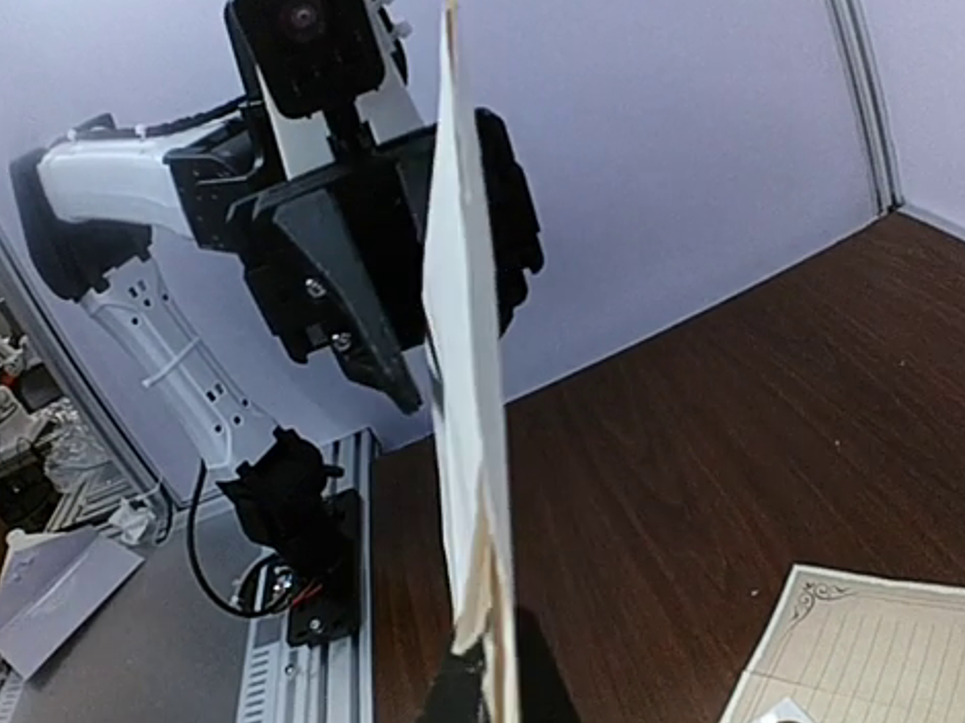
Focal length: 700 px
- finger-to-paper at (x=918, y=672) gap (m): 0.378
